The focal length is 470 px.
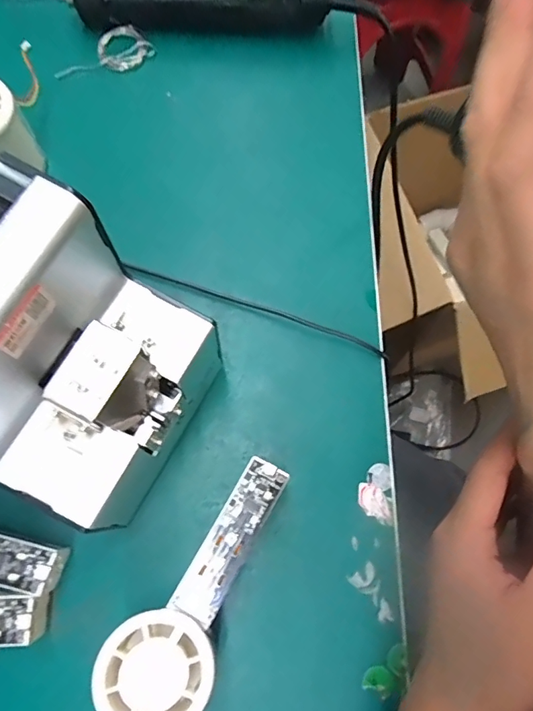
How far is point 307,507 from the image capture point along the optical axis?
300 mm

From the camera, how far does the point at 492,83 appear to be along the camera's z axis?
0.502 feet

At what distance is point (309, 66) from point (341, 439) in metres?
0.33

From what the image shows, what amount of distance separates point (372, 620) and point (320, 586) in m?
0.04

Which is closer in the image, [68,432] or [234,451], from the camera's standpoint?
[68,432]

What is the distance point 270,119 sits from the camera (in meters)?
0.45

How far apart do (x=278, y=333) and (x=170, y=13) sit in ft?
0.92

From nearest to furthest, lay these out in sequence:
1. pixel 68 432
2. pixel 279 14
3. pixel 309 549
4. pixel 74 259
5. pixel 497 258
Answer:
pixel 497 258 < pixel 68 432 < pixel 74 259 < pixel 309 549 < pixel 279 14

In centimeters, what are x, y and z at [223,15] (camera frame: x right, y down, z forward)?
(-3.3, -27.2, 41.6)

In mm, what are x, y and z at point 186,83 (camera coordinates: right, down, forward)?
(-66, -228, 433)

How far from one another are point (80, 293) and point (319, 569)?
0.717ft

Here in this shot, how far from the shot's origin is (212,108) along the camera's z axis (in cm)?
44.1

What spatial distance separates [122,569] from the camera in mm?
296

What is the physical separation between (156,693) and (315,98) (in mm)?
459

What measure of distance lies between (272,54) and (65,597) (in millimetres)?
448

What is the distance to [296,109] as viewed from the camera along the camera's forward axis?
0.44m

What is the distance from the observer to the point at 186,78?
43.2cm

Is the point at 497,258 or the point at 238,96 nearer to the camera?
the point at 497,258

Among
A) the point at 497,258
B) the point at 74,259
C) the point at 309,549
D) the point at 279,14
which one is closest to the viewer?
the point at 497,258

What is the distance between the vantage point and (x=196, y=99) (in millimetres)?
437

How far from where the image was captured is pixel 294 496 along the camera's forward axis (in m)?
0.30

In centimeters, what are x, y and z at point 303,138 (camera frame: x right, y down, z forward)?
(3.5, -19.4, 45.0)

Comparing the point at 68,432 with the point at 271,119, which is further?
the point at 271,119
